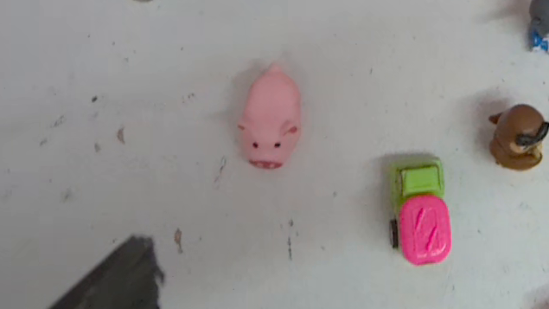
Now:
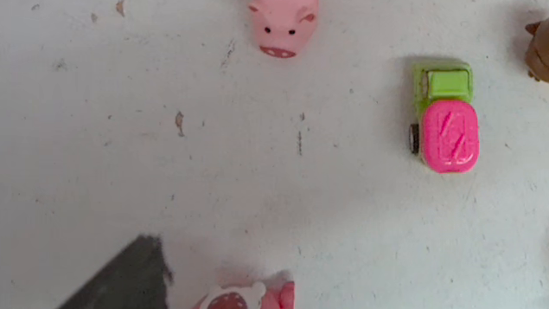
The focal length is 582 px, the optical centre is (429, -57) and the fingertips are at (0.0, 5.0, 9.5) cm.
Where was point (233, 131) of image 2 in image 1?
[228, 242]
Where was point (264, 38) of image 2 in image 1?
[253, 152]
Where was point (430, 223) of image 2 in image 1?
out of view
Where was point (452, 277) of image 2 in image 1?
out of view
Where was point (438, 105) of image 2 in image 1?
[412, 201]
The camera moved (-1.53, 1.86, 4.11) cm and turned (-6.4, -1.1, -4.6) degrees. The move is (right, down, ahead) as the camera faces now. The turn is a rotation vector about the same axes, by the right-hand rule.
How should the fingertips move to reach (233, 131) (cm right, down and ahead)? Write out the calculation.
Same point in image 1: (228, 242)
Lens distortion: small, but non-square pixels can throw off triangulation
Depth ≈ 27.3 cm
Right of the camera ≈ -9.2 cm
Down from the camera ≈ 8.2 cm
From the fingertips = (right, down, depth) − fingertips = (-9.2, 8.2, 27.3) − (0.0, 5.0, 9.5) = (-9.2, 3.2, 17.8) cm
Between the fingers? no
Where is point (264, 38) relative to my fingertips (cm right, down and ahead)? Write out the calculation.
Same point in image 1: (253, 152)
Lens distortion: small, but non-square pixels can throw off triangulation
Depth ≈ 27.5 cm
Right of the camera ≈ -7.8 cm
Down from the camera ≈ 4.2 cm
From the fingertips = (right, down, depth) − fingertips = (-7.8, 4.2, 27.5) − (0.0, 5.0, 9.5) = (-7.8, -0.8, 18.0) cm
Between the fingers? no
